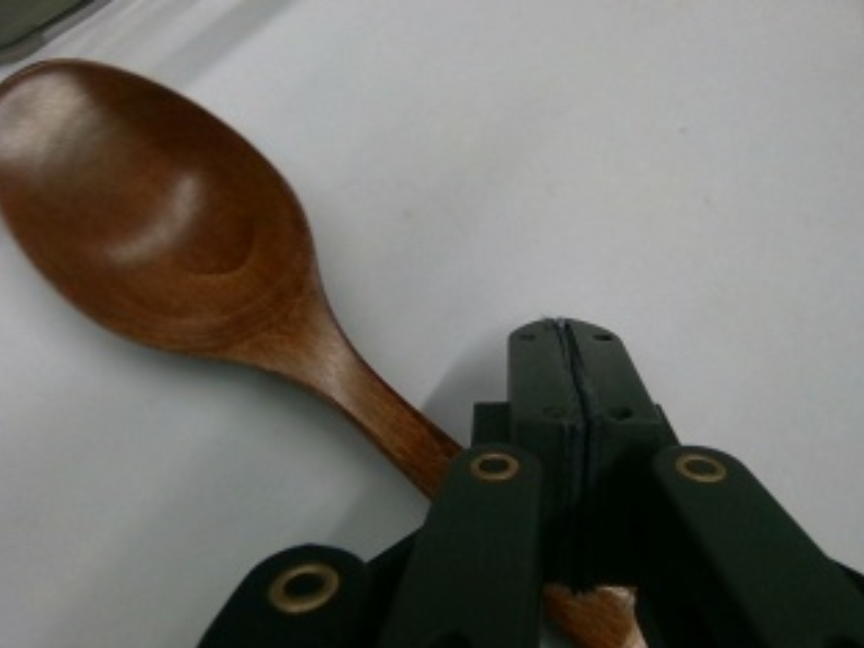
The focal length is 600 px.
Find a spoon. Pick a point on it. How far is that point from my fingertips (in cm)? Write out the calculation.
Where the fingertips would meet: at (558, 372), depth ≈ 11.4 cm
Spoon: at (148, 209), depth ≈ 10.3 cm
Ahead = object depth - fingertip depth = 10.3 - 11.4 = -1.1 cm
Right of the fingertips ≈ -7.1 cm
Down from the fingertips ≈ -2.9 cm
Distance = √(ahead² + right² + down²) = √((-1.1)² + (-7.1)² + (-2.9)²) = 7.7 cm
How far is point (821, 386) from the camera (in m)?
0.128
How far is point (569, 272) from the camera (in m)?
0.131
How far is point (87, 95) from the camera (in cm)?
9.3
